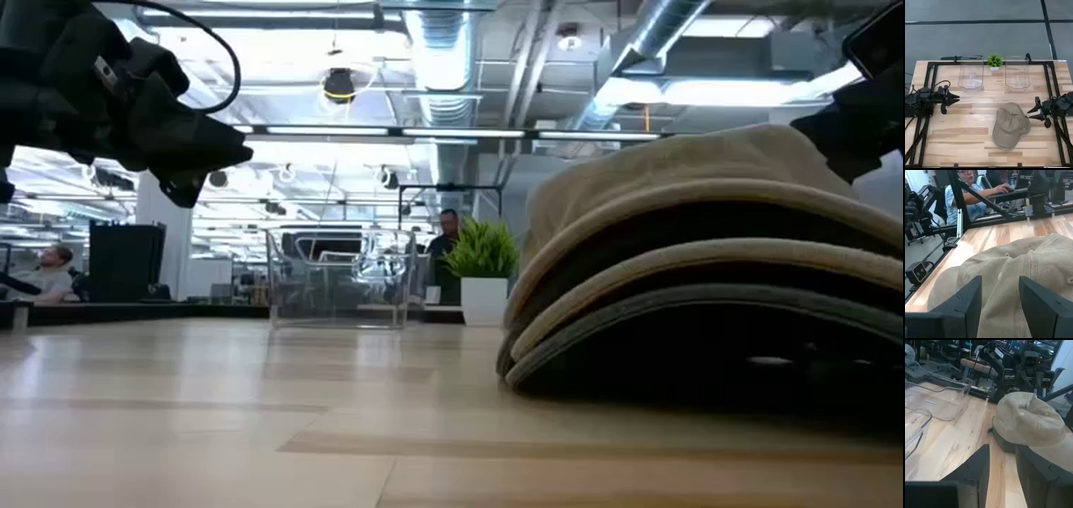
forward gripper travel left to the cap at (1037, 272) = 3.4 centimeters
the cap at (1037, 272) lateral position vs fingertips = right: 3.8 centimeters
